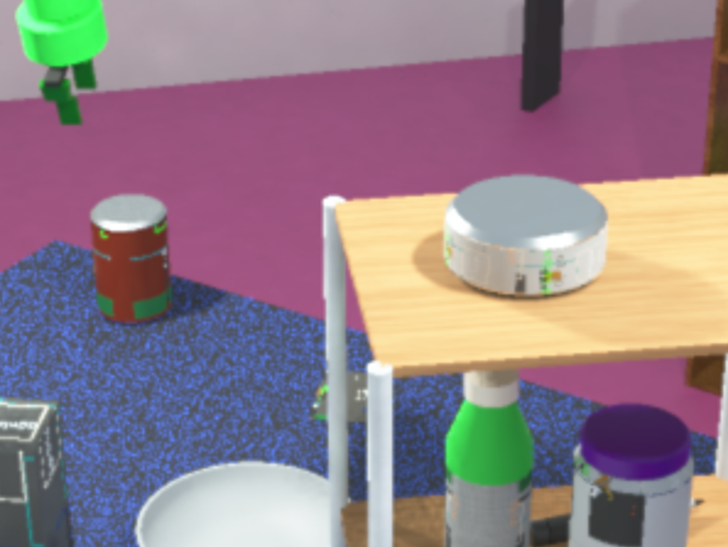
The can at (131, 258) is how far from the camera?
1.83 m
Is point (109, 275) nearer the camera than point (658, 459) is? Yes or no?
no
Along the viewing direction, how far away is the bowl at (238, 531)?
1.55 m
